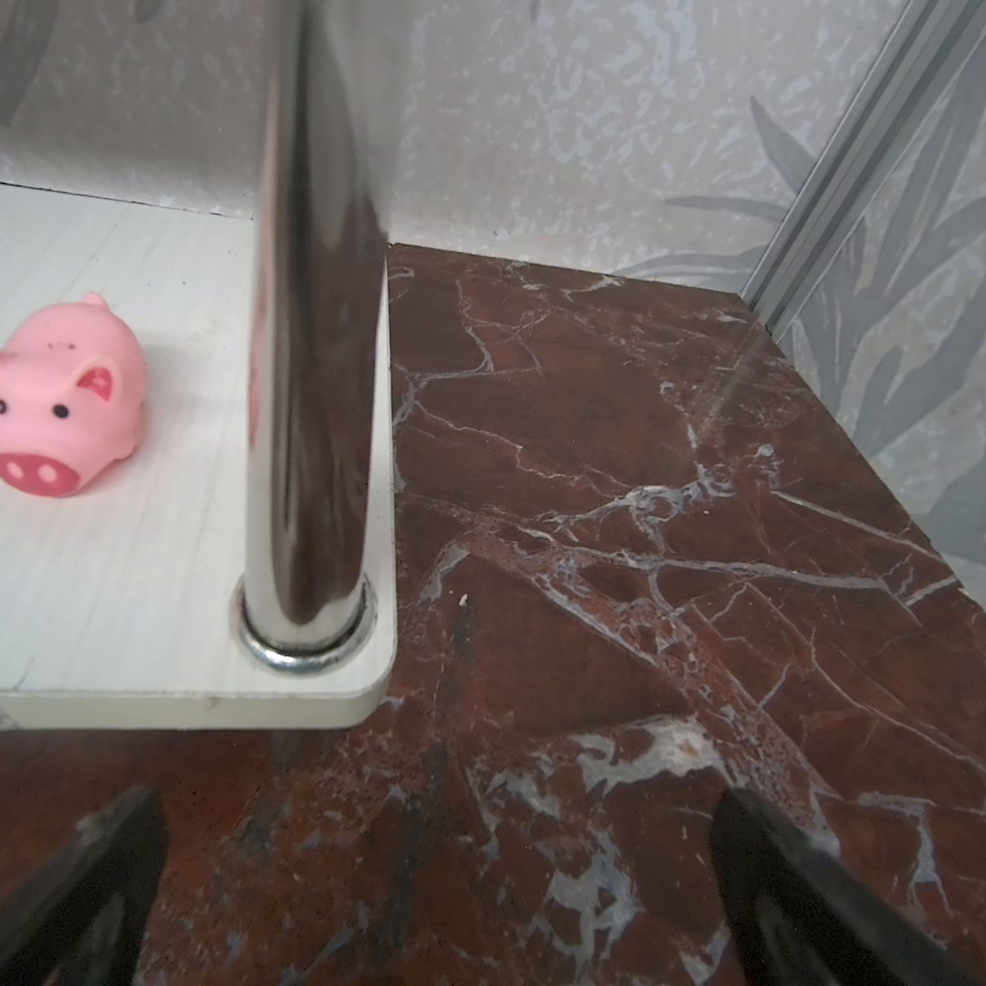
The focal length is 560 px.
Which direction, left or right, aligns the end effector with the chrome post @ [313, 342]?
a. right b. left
b.

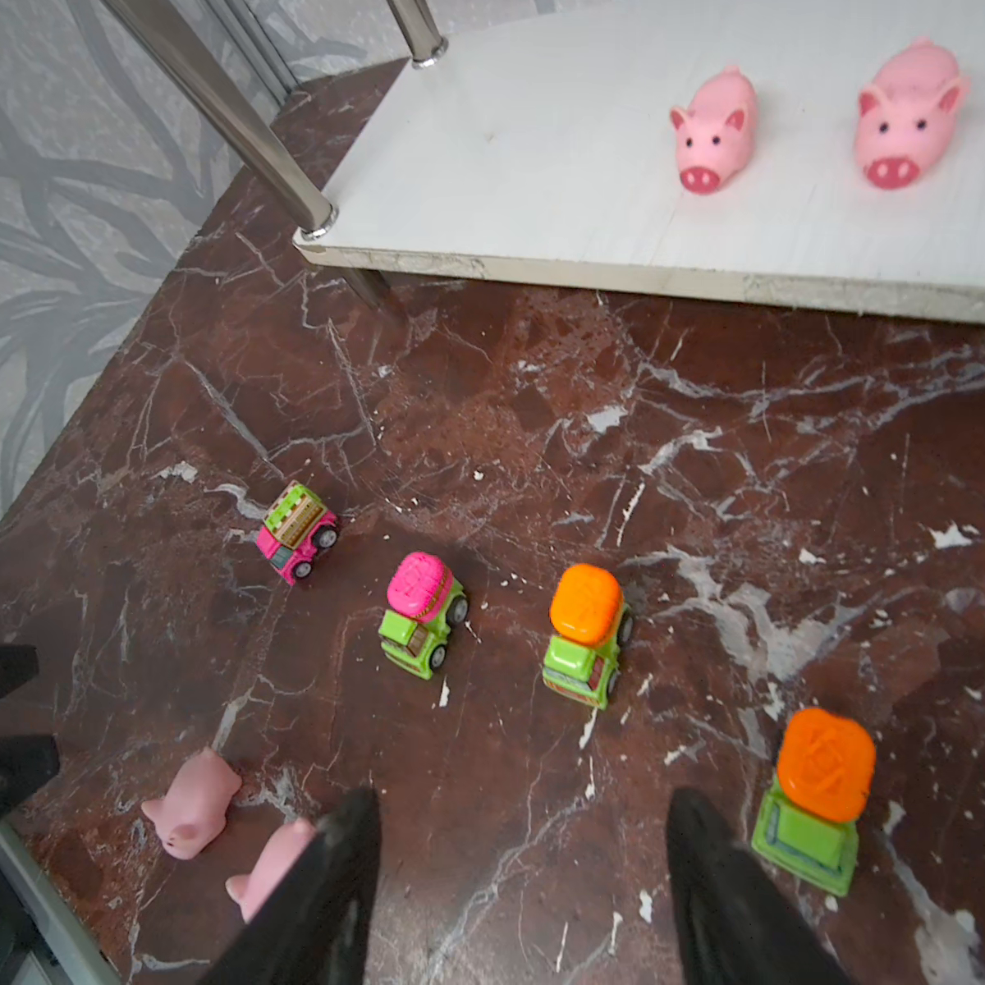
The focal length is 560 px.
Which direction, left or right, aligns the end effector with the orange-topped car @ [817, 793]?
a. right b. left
a.

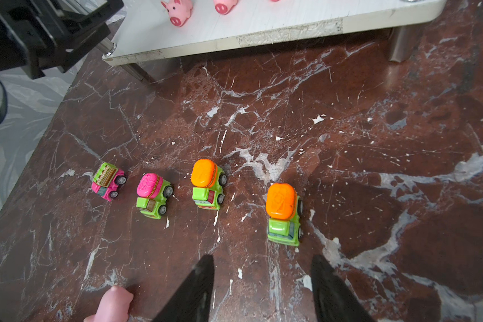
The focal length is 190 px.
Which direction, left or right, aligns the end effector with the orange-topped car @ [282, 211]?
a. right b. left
a.

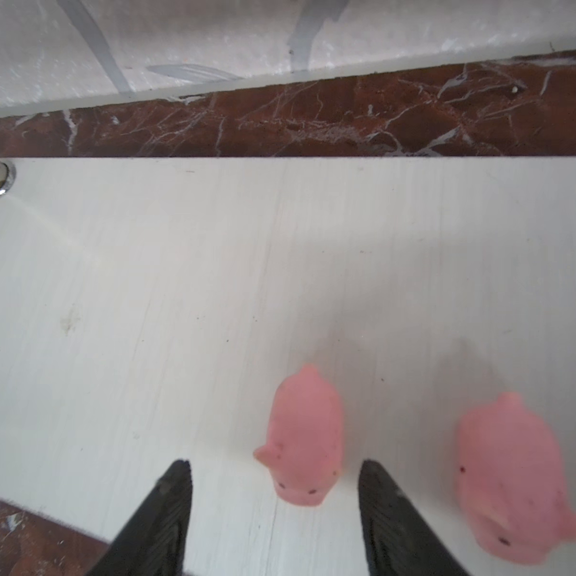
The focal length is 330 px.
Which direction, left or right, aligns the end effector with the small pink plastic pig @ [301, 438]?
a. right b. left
a.

